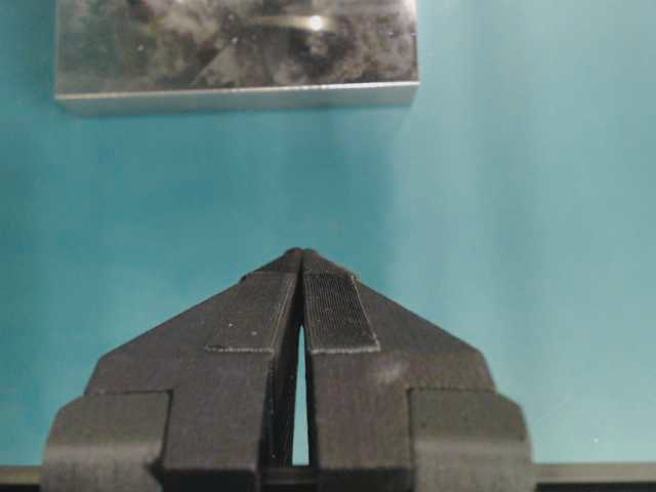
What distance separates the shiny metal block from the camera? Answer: 265 millimeters
